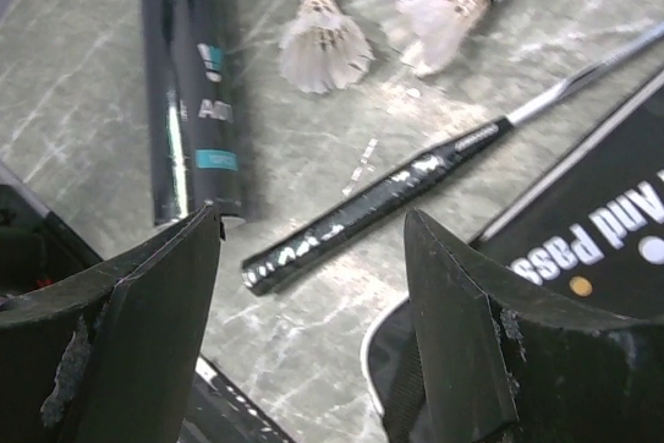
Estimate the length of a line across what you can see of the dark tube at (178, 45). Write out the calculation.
Physical span ~ 6.0 cm
Edge pixels: (145, 48), (222, 42)
Span in pixels = sqrt((222 - 145)**2 + (48 - 42)**2) = 77 px
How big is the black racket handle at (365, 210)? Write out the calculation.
Physical span ~ 20.7 cm
Edge pixels: (246, 284), (510, 122)
Span in pixels = sqrt((510 - 246)**2 + (284 - 122)**2) = 310 px
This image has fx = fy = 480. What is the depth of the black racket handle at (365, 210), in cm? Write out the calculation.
Distance = focal length * physical span / span in pixels = 480 * 20.7 / 310 = 32.1 cm
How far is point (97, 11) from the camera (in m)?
0.499
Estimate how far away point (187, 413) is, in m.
0.372
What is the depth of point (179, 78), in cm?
35.7
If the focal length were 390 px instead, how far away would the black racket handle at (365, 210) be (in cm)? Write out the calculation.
Distance = focal length * physical span / span in pixels = 390 * 20.7 / 310 = 26.0 cm
